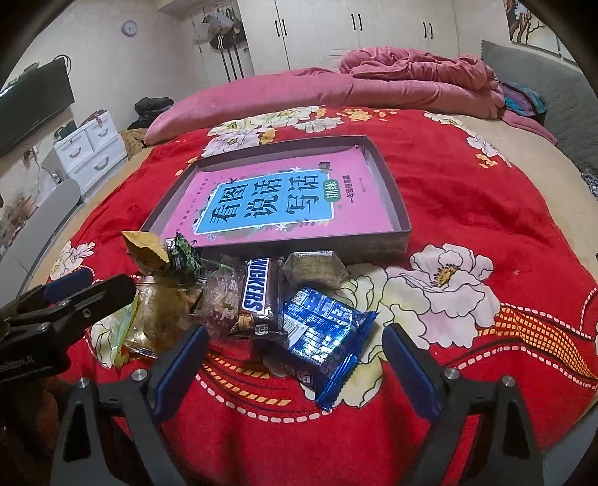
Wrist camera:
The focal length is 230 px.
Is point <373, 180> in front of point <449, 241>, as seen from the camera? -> no
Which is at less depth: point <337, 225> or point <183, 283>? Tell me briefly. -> Point <183, 283> is nearer the lens.
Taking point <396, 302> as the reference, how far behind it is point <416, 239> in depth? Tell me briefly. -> 4.0 centimeters farther.
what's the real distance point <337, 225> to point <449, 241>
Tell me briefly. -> ~11.7 centimeters
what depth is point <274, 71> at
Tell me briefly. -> Approximately 190.2 centimeters.
